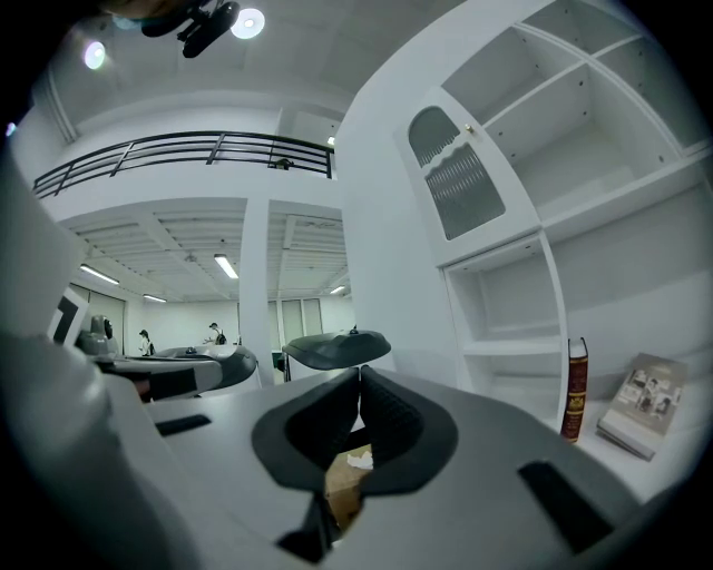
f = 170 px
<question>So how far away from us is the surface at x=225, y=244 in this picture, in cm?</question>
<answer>242.2</answer>
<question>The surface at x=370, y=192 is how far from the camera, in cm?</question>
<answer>132.5</answer>
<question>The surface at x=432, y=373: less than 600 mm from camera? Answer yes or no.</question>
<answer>No.</answer>
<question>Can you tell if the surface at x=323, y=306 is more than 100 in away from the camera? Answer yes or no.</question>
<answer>Yes.</answer>
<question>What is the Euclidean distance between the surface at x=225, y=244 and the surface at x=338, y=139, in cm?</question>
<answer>253.1</answer>
